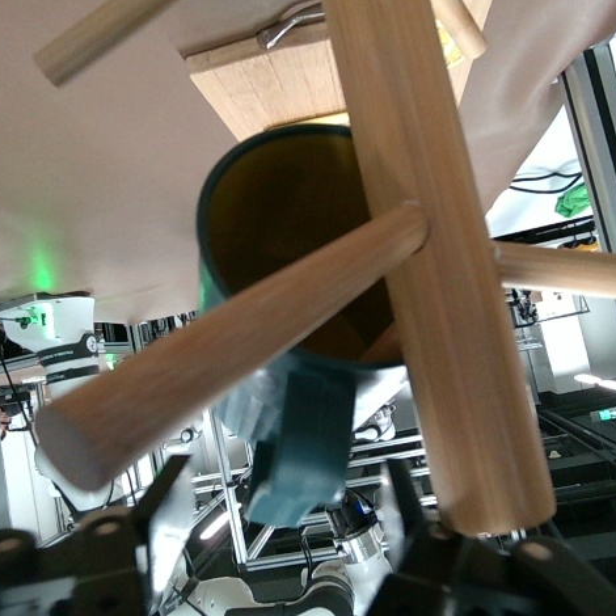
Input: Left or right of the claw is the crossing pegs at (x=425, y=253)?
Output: Right, no doubt.
